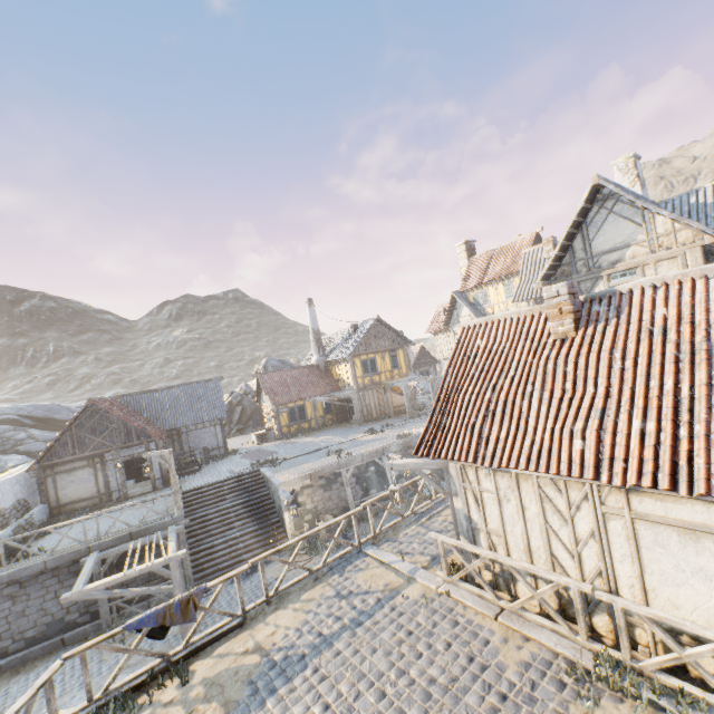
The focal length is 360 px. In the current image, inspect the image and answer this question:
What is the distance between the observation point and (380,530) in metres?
11.0

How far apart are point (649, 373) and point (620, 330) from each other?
1.20 metres

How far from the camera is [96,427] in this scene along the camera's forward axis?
64.9 feet

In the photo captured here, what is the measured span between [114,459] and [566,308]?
23.2 meters

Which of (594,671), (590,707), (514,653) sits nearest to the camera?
(590,707)

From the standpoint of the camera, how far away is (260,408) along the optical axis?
38.0 m

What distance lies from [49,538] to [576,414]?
21.7 m

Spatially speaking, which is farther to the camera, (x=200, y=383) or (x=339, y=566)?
(x=200, y=383)

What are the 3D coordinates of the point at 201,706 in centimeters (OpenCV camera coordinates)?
(-274, 617, 629)

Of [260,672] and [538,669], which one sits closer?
[538,669]

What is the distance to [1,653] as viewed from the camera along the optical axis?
13008 mm

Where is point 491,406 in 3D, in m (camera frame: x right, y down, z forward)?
(3.05, 1.13, 8.11)

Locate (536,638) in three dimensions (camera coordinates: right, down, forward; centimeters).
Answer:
(320, 503, 637)

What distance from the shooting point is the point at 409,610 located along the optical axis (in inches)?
303

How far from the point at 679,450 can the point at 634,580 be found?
2208 mm

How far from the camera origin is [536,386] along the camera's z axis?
299 inches

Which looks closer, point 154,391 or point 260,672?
point 260,672

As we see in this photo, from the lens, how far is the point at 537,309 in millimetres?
8922

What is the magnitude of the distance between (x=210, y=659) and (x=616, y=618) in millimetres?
7579

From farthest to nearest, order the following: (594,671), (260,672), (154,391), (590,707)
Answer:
1. (154,391)
2. (260,672)
3. (594,671)
4. (590,707)

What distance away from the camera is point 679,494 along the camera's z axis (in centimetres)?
489

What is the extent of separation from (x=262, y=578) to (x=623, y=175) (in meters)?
21.1

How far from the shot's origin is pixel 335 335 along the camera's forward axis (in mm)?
38219
